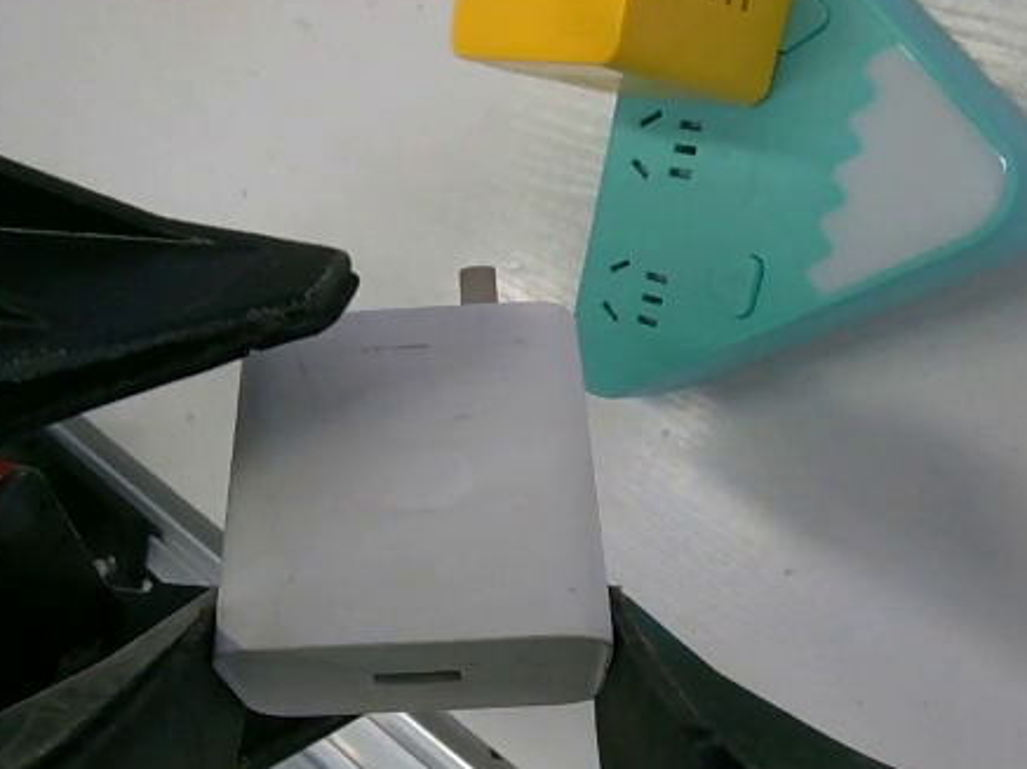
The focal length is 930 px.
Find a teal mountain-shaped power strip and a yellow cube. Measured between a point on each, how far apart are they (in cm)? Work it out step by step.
Teal mountain-shaped power strip: at (887, 177), depth ~ 21.4 cm
Yellow cube: at (678, 10), depth ~ 20.3 cm
Gap in the image plane ~ 6.1 cm
Depth gap = 21.4 - 20.3 = 1.1 cm
Total distance = sqrt(gap in the image plane**2 + depth gap**2) = sqrt(6.1**2 + 1.1**2) = 6.2 cm
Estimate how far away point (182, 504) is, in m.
0.495
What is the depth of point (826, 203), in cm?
22.6
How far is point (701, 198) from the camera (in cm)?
25.2
